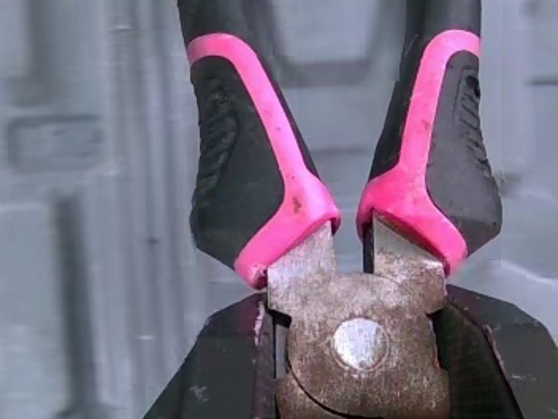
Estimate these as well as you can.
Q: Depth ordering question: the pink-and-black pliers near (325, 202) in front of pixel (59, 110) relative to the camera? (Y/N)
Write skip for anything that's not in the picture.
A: Y.
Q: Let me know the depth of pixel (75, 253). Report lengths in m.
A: 0.140
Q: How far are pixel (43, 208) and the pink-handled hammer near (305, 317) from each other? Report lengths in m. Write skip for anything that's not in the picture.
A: skip
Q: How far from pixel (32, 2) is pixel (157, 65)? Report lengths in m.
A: 0.036
